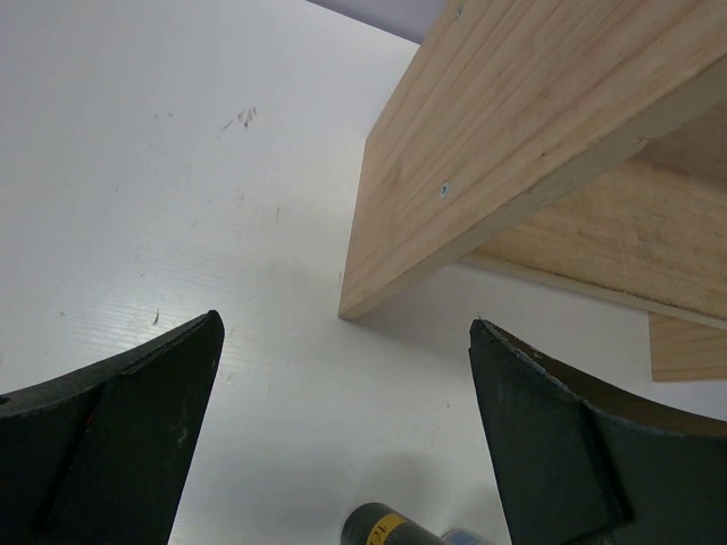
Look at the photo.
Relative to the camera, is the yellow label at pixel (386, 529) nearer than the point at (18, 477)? no
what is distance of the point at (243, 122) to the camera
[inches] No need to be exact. About 17 inches from the camera.
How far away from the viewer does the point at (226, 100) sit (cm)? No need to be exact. Estimated at 44 centimeters.
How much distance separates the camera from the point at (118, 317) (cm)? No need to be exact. 36 centimeters from the camera.
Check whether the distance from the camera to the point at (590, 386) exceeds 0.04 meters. yes
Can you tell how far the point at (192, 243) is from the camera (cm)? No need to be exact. Looks like 40 centimeters.
